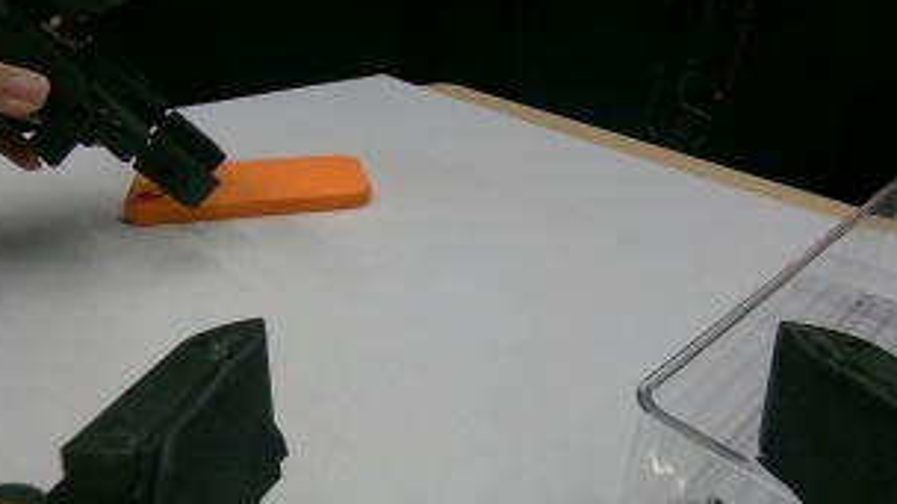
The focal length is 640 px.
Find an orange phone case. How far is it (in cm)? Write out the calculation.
Pixel: (308, 184)
Endpoints: (129, 199), (364, 178)
Span in pixels = sqrt((364 - 129)^2 + (199 - 178)^2) = 236 px
Physical span ≈ 14.7 cm
Distance = focal length * physical span / span in pixels = 640 * 14.7 / 236 = 39.9 cm
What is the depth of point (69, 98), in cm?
30.8
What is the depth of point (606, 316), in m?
0.322
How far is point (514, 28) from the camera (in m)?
1.646
